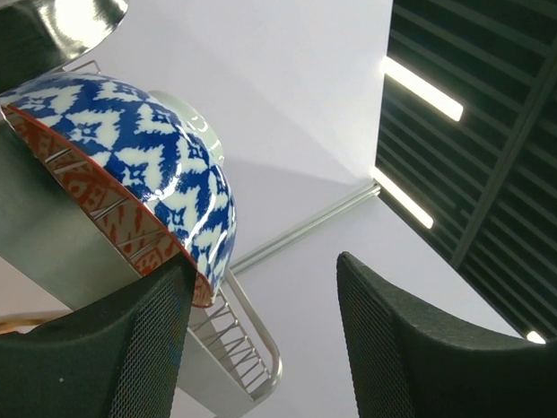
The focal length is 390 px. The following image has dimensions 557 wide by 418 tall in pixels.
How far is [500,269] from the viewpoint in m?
2.520

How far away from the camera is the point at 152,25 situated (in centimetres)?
53.0

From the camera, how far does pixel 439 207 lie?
2.736 m

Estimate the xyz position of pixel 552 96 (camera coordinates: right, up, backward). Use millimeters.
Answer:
(1194, 490, -1710)

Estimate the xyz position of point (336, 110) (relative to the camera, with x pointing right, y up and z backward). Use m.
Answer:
(0.126, 0.213, -0.845)

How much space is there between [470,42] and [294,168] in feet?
5.032

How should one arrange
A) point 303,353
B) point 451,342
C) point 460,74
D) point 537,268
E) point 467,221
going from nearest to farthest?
point 451,342 < point 303,353 < point 460,74 < point 537,268 < point 467,221

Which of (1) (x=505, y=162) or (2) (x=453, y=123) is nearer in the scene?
(1) (x=505, y=162)

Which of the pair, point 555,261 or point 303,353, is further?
point 555,261

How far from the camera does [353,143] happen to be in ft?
3.128

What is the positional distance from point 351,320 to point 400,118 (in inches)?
106.58

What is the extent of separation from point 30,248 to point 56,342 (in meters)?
0.085

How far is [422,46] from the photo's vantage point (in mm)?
2181

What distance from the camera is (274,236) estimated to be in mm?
1050

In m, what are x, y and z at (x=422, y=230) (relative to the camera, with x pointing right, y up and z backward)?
(1.117, -0.172, -3.055)

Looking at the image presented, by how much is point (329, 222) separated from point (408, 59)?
1640 mm

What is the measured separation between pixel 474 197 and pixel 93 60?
7.806 feet

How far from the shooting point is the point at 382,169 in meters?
3.123

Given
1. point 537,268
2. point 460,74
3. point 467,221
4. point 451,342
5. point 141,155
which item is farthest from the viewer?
point 467,221

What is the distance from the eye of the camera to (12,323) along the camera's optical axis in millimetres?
473

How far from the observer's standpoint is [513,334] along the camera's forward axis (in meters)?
0.883

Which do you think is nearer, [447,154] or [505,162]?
[505,162]

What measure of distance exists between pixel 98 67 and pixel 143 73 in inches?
2.56
